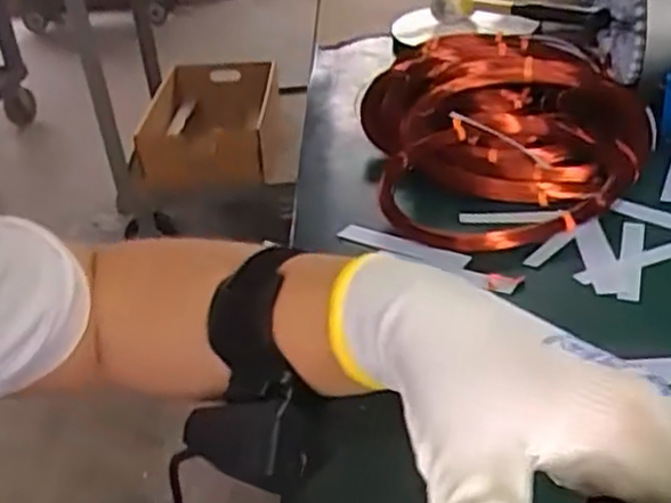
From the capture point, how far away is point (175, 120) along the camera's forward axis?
243.4 cm

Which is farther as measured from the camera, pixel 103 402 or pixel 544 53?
pixel 103 402

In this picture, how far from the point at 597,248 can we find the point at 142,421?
45.69 inches

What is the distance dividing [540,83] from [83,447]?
1.203 m

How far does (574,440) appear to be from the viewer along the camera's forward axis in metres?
0.227

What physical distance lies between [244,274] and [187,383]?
0.198 ft

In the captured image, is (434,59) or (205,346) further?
(434,59)

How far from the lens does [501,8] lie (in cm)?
103.3

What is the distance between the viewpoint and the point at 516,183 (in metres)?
0.693

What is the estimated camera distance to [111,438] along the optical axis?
5.185 ft

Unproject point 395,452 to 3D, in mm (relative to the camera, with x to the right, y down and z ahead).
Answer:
(35, 117, 466)

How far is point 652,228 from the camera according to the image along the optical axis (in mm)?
637

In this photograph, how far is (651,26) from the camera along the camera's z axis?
76.5 cm

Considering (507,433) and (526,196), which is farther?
(526,196)

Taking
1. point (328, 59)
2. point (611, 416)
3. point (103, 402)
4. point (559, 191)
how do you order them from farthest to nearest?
point (103, 402), point (328, 59), point (559, 191), point (611, 416)

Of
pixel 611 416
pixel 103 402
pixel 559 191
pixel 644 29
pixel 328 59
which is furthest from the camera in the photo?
pixel 103 402

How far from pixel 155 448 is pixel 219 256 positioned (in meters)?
1.271

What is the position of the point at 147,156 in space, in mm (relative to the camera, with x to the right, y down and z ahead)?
(-490, -247, 2080)

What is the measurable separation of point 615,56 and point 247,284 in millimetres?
660

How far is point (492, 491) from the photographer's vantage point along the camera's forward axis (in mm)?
210

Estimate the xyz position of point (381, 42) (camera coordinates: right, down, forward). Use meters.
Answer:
(0.065, -0.292, 1.112)

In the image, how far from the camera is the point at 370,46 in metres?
1.110

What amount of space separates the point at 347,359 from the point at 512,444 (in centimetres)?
9.9
